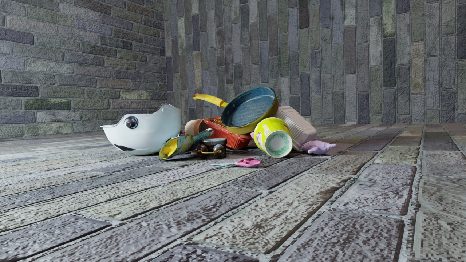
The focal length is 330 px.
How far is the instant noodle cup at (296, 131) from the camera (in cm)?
108.4
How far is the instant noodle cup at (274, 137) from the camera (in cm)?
95.8
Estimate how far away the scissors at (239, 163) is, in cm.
80.8
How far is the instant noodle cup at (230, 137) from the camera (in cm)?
120.1
